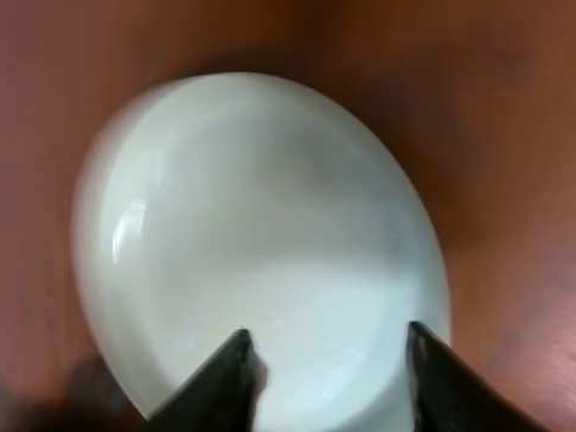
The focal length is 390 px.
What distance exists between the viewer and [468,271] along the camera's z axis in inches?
5.72

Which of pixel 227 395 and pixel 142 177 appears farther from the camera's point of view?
pixel 142 177

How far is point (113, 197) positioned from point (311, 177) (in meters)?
0.12

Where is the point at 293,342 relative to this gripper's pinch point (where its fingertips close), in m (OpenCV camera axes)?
(-0.005, 0.024, 0.087)

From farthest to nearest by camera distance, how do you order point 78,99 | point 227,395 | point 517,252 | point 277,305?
point 78,99 → point 277,305 → point 517,252 → point 227,395

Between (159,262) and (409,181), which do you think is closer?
(409,181)

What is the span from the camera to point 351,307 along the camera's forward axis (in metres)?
0.17

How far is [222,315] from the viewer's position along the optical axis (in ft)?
0.66

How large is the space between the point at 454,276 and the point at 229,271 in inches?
4.11

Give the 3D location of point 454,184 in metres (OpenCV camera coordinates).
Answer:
(0.063, -0.012, 0.144)

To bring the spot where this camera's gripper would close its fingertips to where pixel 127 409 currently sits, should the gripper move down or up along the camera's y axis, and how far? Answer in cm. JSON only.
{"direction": "down", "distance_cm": 9.3}

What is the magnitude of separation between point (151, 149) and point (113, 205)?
44mm

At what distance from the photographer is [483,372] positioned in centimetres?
14.8

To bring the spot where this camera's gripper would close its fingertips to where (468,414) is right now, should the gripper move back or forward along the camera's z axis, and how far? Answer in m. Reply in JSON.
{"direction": "back", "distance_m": 0.040}

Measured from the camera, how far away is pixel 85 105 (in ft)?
0.76

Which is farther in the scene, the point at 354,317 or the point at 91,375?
the point at 91,375

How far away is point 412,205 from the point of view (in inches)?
5.85

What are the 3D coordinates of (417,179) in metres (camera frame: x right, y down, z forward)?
(0.051, -0.014, 0.150)

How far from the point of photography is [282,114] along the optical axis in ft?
0.55

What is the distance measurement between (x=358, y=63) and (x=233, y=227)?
94 mm

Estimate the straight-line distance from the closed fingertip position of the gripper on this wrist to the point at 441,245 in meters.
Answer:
0.08

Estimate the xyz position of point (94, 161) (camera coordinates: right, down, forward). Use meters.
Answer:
(-0.114, -0.032, 0.239)

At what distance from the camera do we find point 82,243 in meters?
0.26

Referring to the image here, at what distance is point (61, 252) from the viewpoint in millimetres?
263

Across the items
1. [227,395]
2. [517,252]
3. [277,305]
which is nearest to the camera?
[227,395]

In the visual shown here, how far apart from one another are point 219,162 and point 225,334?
0.290 ft

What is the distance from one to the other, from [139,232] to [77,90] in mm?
93
